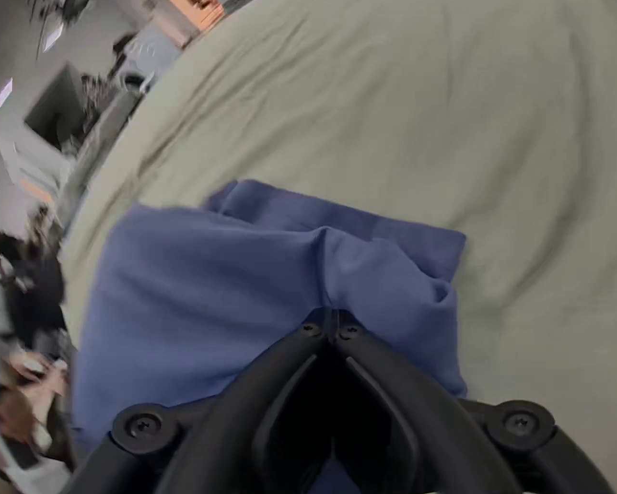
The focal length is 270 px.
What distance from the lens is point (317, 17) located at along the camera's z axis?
0.868 feet

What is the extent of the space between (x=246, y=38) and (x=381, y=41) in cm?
36.2

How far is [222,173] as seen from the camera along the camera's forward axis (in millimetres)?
218

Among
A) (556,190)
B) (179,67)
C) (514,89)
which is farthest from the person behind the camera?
(179,67)

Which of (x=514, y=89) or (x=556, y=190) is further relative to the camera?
(x=514, y=89)

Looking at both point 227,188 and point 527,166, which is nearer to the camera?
point 527,166

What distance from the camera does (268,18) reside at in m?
0.397

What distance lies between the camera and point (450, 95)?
0.387ft

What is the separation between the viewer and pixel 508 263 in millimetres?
81

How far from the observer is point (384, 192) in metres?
0.123

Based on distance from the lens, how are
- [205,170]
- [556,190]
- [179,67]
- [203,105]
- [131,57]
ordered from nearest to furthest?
1. [556,190]
2. [205,170]
3. [203,105]
4. [179,67]
5. [131,57]

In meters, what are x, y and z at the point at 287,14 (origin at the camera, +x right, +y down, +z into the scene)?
(-0.044, -0.381, 0.340)

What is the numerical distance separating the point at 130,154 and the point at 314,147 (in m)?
0.570

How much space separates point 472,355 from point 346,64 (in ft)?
0.691

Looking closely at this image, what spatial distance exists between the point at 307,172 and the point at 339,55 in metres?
0.126

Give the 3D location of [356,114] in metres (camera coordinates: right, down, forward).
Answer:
(0.030, -0.082, 0.153)

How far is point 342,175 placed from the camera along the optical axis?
142mm

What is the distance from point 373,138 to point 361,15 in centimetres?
19.0

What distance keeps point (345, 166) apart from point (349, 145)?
0.014 metres

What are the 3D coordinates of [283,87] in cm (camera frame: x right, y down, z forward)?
(-2.6, -14.5, 22.1)

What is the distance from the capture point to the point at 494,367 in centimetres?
7.4

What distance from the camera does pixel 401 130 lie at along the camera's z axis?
129 mm
